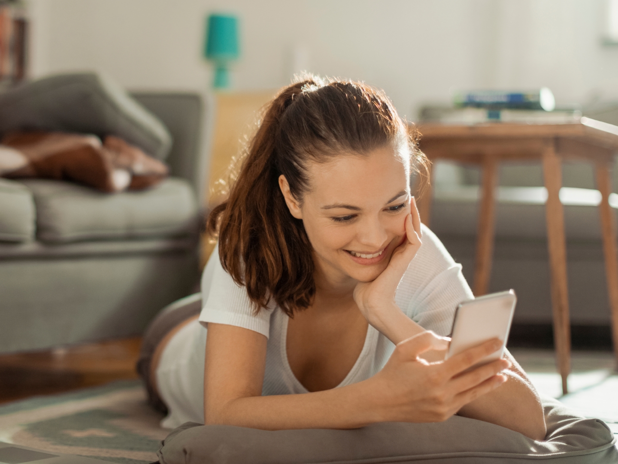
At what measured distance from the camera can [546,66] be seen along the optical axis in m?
3.32

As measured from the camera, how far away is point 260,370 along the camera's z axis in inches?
39.3

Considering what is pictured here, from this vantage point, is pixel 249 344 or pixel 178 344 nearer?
pixel 249 344

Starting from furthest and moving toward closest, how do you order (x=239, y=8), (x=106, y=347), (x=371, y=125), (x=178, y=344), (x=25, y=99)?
1. (x=239, y=8)
2. (x=106, y=347)
3. (x=25, y=99)
4. (x=178, y=344)
5. (x=371, y=125)

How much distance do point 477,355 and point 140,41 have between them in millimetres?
3746

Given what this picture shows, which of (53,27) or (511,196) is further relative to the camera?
(53,27)

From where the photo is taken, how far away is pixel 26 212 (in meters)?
1.67

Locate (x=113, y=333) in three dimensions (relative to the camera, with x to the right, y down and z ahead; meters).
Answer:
(-0.50, 0.26, 1.94)

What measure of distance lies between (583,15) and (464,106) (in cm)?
183

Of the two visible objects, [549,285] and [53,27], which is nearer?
[549,285]

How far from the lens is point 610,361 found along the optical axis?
6.55ft

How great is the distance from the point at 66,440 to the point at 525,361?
1226mm

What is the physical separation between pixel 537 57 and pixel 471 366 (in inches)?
112

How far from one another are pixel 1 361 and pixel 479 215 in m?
1.46

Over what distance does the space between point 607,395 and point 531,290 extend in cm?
68

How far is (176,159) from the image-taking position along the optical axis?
2303mm

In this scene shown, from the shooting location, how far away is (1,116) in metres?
1.96

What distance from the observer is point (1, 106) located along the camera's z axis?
1.97 m

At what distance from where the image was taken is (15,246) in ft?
5.46

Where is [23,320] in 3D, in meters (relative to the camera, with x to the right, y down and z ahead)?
(-0.64, 0.20, 1.69)

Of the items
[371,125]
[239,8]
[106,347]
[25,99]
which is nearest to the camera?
[371,125]

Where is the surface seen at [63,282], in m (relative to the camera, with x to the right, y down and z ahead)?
(-0.58, 0.12, 1.79)

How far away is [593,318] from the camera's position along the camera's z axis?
216cm
